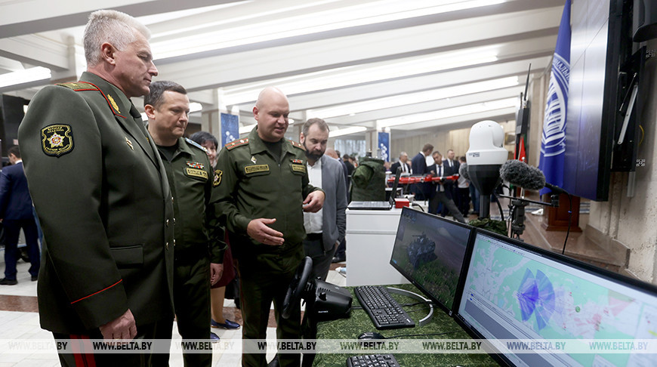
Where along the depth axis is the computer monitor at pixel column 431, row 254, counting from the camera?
151 cm

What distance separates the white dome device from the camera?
164 cm

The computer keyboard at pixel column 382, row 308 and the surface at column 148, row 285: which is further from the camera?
The computer keyboard at pixel column 382, row 308

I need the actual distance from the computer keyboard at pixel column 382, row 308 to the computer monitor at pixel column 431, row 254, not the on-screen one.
27 cm

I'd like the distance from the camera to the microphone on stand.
147 cm

